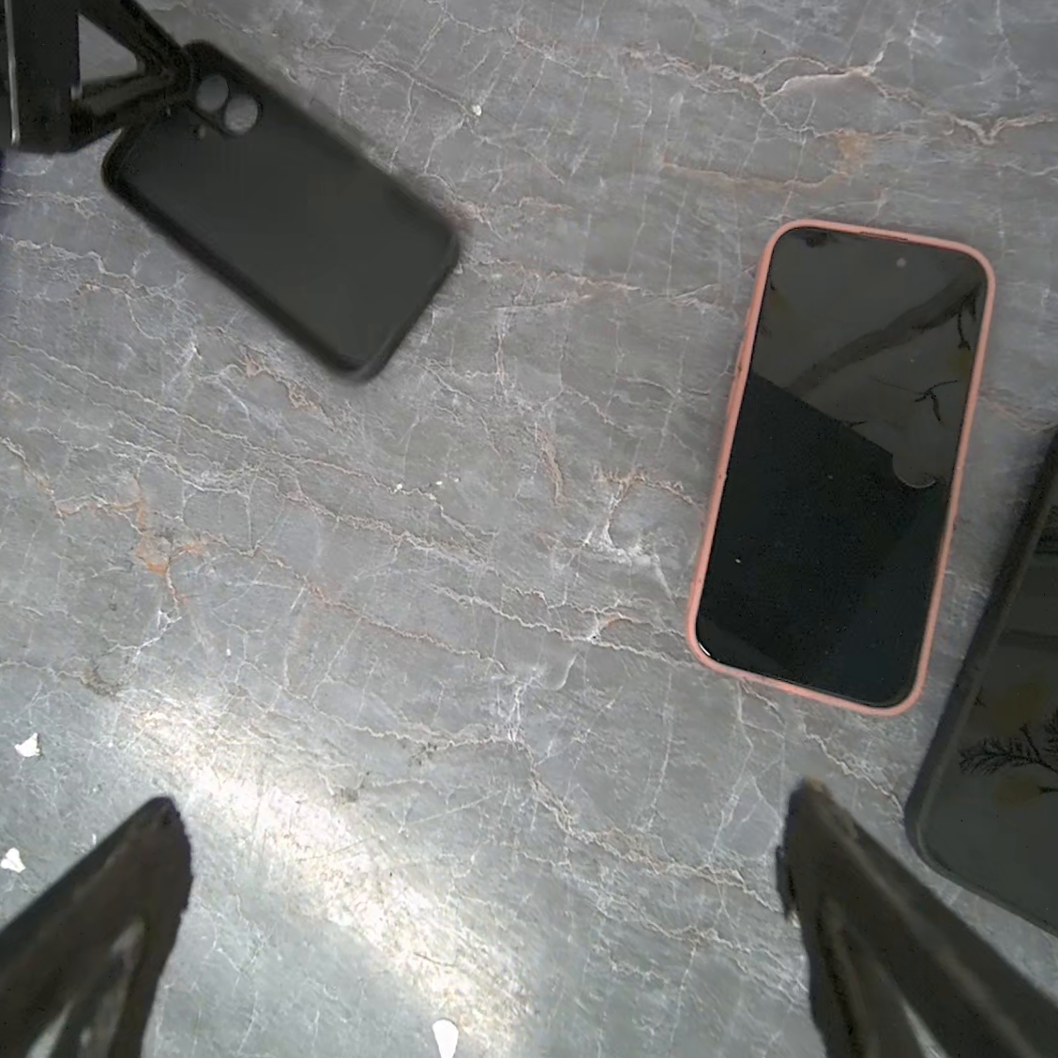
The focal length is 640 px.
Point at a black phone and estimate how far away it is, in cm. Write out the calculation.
Position in the image: (235, 173)
Opposite edges: (227, 283), (338, 136)
Span in the image = sqrt((338 - 227)^2 + (283 - 136)^2) = 184 px
Physical span: about 7.3 cm
Distance from the camera = focal length * physical span / span in the image = 640 * 7.3 / 184 = 25.4 cm
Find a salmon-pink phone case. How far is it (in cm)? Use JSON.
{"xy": [899, 235], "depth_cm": 21.9}
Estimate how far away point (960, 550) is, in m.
0.216
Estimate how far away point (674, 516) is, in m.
0.230
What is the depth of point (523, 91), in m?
0.256
